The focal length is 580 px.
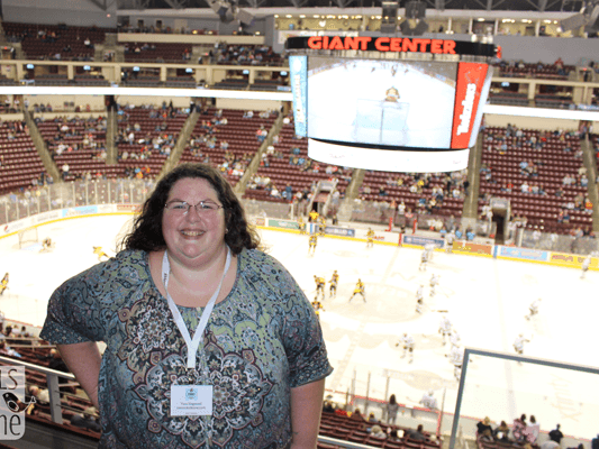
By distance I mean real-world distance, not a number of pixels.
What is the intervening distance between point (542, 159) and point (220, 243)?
34.2 m

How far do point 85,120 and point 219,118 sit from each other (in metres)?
8.98

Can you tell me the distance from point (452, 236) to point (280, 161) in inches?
497

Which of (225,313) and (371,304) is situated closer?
(225,313)

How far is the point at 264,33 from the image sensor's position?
4533cm

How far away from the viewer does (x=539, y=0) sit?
3745 centimetres

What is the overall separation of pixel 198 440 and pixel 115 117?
134ft

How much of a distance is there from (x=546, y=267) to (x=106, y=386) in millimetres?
26057

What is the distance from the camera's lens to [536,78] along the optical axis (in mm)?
37573

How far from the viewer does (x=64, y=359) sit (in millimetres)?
2652

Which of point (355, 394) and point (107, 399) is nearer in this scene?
point (107, 399)

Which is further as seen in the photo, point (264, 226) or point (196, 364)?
point (264, 226)

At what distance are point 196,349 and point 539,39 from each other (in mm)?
43368

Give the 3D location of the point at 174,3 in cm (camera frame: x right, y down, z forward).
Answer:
(-968, -1713, 4448)

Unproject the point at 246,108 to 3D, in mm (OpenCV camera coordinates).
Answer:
(-3930, -8648, 42747)

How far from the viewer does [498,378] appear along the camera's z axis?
10.1 feet

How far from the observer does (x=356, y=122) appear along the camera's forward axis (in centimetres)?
1788

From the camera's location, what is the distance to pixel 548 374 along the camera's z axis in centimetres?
302

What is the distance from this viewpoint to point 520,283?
75.8 feet

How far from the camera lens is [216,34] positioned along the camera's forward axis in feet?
147

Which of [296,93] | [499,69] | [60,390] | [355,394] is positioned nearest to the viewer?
[60,390]

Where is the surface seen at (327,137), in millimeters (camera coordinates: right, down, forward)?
(916, -2843, 18817)

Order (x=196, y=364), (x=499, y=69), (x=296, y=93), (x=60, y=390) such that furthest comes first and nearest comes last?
1. (x=499, y=69)
2. (x=296, y=93)
3. (x=60, y=390)
4. (x=196, y=364)
